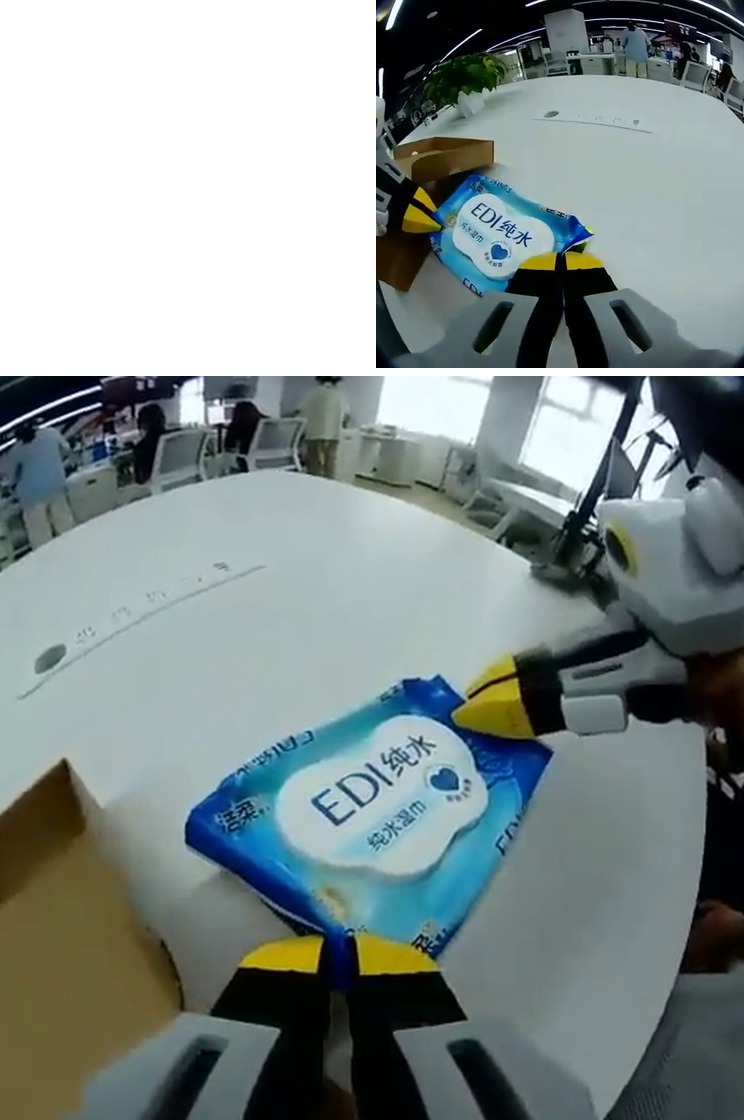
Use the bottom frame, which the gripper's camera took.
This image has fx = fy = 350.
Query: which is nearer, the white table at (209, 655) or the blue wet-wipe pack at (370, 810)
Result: blue wet-wipe pack
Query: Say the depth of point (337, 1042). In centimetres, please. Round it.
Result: 12
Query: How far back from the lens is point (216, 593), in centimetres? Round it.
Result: 30
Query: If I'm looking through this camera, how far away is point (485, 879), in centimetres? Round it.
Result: 14
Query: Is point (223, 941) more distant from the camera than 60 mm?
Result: yes
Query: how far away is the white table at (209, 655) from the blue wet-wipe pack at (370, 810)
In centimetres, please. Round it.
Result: 19
